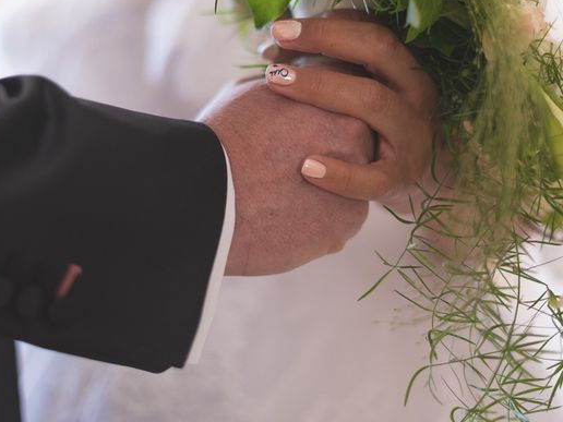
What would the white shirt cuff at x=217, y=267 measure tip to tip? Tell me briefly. That's around 4.4 inches.
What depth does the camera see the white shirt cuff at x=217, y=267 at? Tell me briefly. Its depth is about 26.1 inches.
